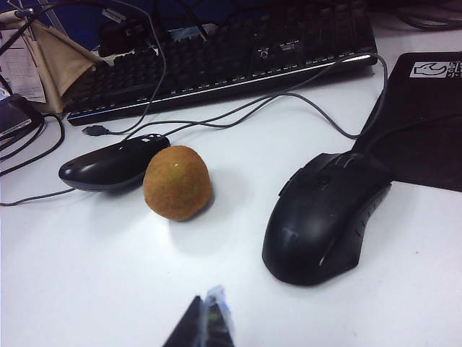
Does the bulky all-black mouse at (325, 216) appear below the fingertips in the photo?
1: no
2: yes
1

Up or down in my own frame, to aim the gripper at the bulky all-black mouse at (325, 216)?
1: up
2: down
2

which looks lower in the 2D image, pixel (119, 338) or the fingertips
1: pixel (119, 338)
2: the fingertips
1

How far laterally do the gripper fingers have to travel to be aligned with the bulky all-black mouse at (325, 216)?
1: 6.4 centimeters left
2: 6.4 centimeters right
2

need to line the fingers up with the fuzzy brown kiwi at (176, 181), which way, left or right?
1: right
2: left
2

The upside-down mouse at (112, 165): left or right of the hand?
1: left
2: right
1

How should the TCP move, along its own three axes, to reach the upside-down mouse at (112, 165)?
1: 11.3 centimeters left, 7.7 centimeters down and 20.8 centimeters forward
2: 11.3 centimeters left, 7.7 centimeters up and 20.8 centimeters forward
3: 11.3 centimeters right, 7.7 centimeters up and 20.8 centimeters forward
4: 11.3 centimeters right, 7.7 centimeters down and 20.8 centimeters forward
1

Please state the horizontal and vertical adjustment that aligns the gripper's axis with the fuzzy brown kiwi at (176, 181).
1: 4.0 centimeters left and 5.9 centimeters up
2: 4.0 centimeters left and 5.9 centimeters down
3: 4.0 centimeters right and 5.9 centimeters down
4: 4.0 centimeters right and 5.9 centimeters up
2

